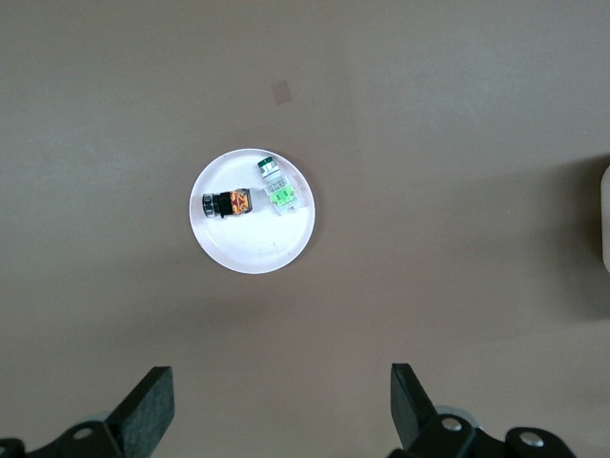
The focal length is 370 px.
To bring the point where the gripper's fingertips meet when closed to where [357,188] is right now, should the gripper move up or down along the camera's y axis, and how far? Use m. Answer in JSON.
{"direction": "up", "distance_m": 0.128}

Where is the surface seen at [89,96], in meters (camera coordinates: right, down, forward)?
(-0.319, -0.198, 0.533)

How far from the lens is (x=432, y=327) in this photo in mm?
588

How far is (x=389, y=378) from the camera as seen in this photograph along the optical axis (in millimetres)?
606

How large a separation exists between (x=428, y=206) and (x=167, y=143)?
398mm

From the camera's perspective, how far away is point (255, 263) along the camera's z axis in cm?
57.0

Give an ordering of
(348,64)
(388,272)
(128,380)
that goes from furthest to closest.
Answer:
(128,380) → (388,272) → (348,64)

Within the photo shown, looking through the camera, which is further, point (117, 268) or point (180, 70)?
point (117, 268)

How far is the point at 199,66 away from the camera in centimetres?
52.2

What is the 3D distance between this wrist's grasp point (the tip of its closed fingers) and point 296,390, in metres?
0.493

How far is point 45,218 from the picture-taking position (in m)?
0.568

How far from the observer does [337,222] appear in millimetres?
559

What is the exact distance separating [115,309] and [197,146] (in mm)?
296

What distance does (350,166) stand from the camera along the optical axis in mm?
543

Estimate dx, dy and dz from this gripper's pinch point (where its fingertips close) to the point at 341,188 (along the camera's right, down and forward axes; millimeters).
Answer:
(60, -129, 385)

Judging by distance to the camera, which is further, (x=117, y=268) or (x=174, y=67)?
(x=117, y=268)

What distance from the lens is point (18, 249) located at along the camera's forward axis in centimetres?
57.8

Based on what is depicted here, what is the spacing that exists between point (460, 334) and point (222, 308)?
1.258ft

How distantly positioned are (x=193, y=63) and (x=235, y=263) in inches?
11.66

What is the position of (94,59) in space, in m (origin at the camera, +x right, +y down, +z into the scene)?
(-0.305, -0.248, 0.524)

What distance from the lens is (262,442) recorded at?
24.98 inches

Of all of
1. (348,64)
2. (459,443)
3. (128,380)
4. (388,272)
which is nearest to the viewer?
(459,443)

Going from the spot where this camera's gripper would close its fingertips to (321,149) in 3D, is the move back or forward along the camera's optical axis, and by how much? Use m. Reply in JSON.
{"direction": "forward", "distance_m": 0.375}

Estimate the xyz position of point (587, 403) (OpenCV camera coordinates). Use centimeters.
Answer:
(46.2, 28.1, 60.6)

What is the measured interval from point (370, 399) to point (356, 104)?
18.52 inches

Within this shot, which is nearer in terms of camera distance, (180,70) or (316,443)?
(180,70)

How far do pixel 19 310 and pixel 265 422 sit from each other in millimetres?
445
